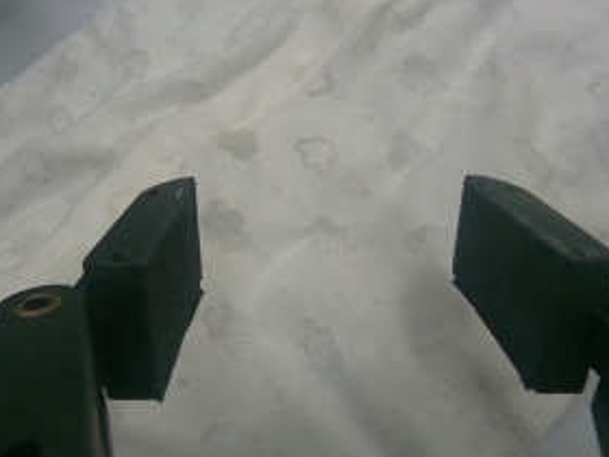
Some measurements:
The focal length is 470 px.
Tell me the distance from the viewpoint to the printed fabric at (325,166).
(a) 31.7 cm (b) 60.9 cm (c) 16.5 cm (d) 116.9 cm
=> (c) 16.5 cm
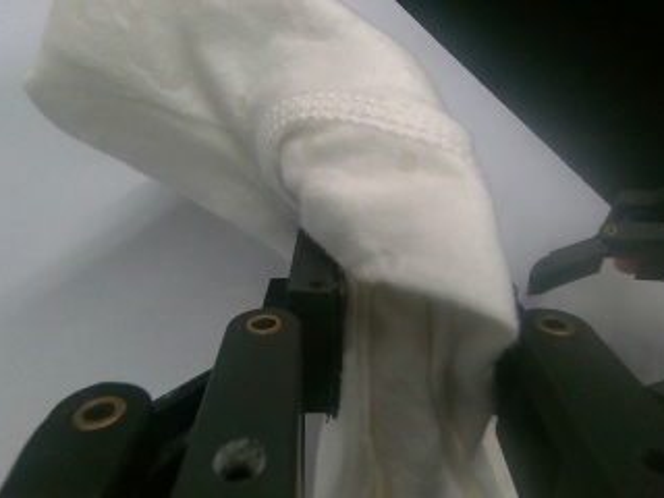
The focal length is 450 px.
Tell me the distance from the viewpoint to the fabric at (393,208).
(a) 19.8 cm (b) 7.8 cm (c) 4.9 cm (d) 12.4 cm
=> (b) 7.8 cm
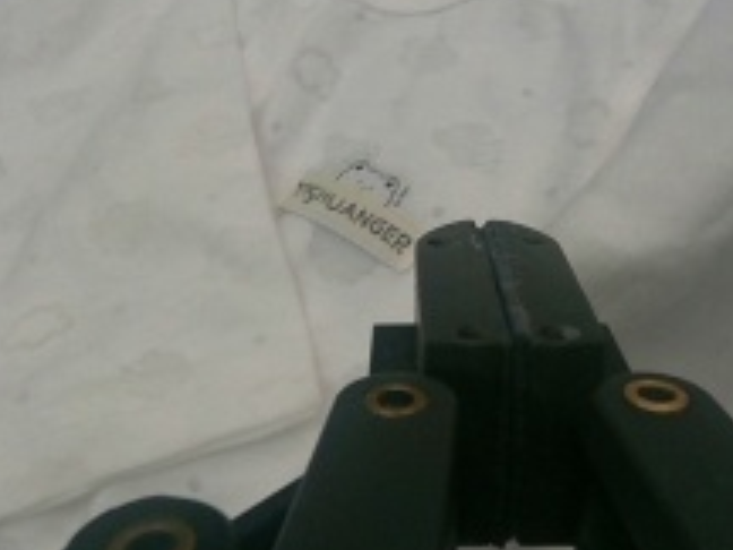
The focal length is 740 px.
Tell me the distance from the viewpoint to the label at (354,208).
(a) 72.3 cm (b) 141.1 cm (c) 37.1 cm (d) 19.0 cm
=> (d) 19.0 cm
